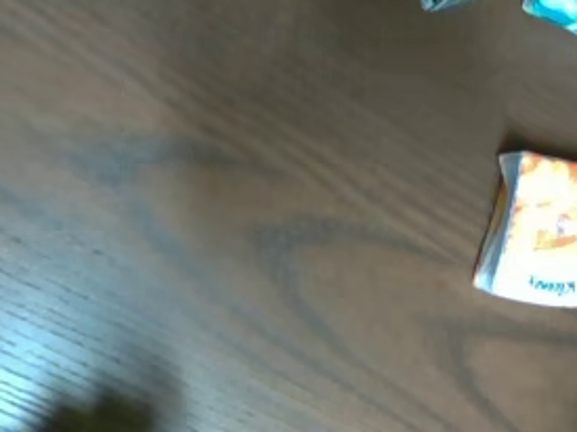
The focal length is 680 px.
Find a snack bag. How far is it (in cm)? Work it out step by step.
Position in the image: (554, 189)
Endpoints: (528, 300), (556, 160)
Size in pixels = sqrt((556 - 528)^2 + (300 - 160)^2) = 143 px
Actual size: about 7.1 cm
Distance from the camera = focal length * actual size / size in pixels = 680 * 7.1 / 143 = 33.8 cm
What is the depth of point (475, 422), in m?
0.375
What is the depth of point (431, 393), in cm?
36.9
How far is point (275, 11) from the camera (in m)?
0.340
